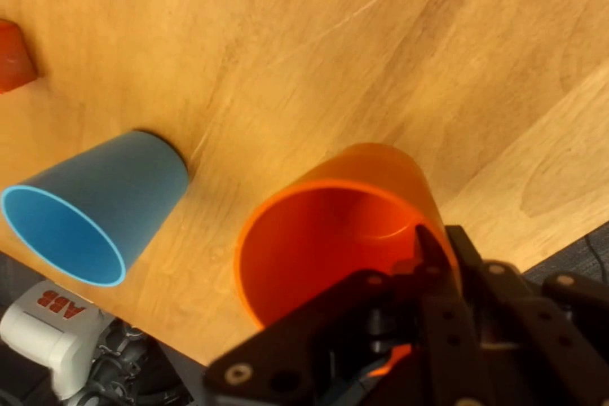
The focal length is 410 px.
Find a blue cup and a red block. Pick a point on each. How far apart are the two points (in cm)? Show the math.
Blue cup: pixel (86, 212), depth ≈ 21.6 cm
Red block: pixel (18, 74), depth ≈ 26.5 cm
Offset in the image plane ≈ 11.6 cm
Depth offset = 26.5 - 21.6 = 4.9 cm
Distance = sqrt(offset in the image plane^2 + depth offset^2) = sqrt(11.6^2 + 4.9^2) = 12.6 cm
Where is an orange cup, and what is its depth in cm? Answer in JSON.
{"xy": [331, 229], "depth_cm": 22.3}
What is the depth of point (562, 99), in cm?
19.3
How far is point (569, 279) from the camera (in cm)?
12.0
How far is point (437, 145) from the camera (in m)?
0.23
